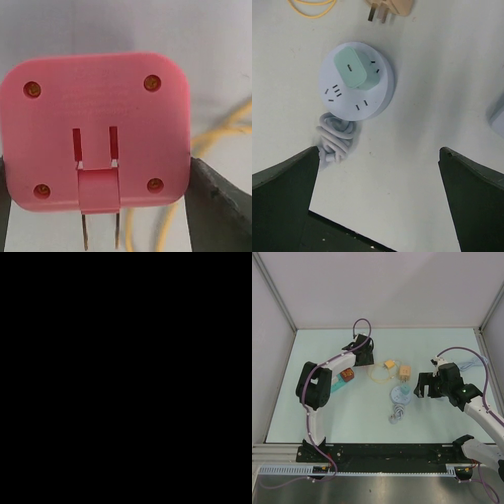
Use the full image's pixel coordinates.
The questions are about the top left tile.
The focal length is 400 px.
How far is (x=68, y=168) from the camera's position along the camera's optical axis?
0.135 meters

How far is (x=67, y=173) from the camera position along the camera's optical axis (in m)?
0.135

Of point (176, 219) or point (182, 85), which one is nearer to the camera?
point (182, 85)

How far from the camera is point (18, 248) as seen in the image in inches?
7.79

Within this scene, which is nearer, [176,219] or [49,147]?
[49,147]

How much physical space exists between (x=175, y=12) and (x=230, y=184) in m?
0.097

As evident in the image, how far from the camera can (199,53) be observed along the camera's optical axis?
189mm

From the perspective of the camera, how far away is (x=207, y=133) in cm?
19.7

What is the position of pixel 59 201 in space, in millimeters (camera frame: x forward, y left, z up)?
(139, 24, -27)

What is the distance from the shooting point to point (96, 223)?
20.0 centimetres

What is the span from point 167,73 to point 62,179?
0.051 metres

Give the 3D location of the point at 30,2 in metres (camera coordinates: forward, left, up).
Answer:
(0.174, 0.043, 0.055)

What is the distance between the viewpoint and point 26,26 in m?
0.176

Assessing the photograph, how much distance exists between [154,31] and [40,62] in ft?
0.241

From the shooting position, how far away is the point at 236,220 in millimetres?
90

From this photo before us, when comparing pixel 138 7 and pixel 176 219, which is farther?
pixel 176 219

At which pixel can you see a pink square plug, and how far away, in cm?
[95,128], 13.1 cm

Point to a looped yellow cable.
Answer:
[232,128]
